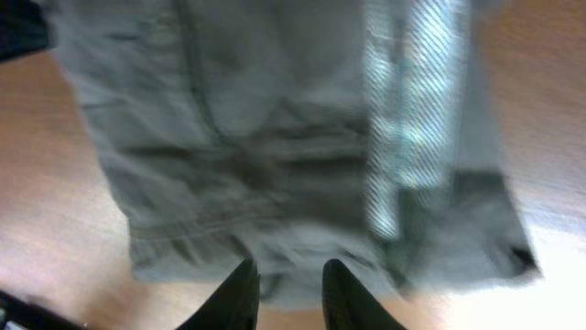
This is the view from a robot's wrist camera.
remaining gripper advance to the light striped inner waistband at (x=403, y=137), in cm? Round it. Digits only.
9
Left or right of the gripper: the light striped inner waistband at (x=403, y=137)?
right
